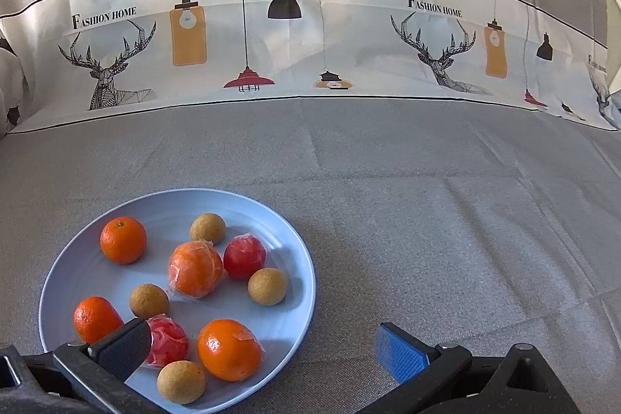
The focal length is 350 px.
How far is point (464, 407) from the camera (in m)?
0.056
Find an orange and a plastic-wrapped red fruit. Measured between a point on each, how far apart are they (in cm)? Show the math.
Orange: at (229, 351), depth ≈ 18.6 cm
Plastic-wrapped red fruit: at (244, 256), depth ≈ 24.2 cm
Gap in the image plane ≈ 5.2 cm
Depth gap = 24.2 − 18.6 = 5.6 cm
Total distance = √(gap in the image plane² + depth gap²) = √(5.2² + 5.6²) = 7.6 cm
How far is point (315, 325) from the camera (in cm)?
22.8
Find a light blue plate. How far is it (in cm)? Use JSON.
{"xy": [80, 273], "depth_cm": 25.2}
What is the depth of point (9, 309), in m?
0.239
